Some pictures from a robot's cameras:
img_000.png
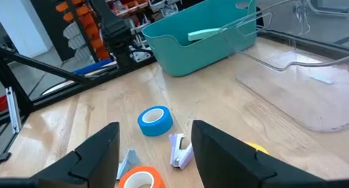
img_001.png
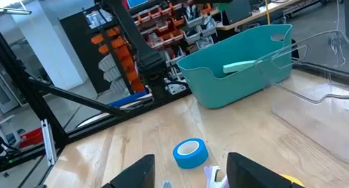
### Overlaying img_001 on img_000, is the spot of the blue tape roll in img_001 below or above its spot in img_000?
below

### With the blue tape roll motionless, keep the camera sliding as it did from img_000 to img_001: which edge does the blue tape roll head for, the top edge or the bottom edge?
the bottom edge

